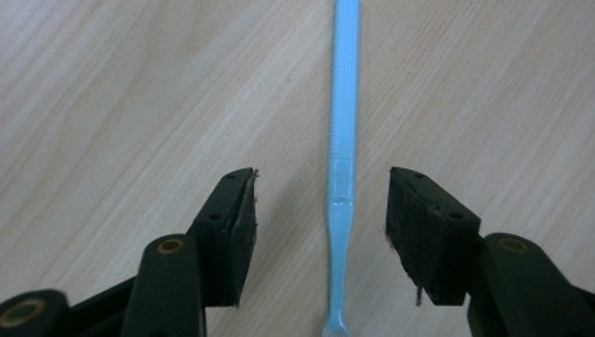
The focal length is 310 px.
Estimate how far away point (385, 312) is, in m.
0.139
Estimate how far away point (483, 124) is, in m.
0.150
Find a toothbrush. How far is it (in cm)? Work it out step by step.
Location: (341, 176)
Edges: (329, 168), (356, 169)
Size in the image = √((356 − 329)² + (169 − 168)²) = 27 px
Actual size ≈ 1.3 cm
Depth = focal length × actual size ÷ size in the image = 310 × 1.3 ÷ 27 = 14.9 cm
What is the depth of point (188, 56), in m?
0.147
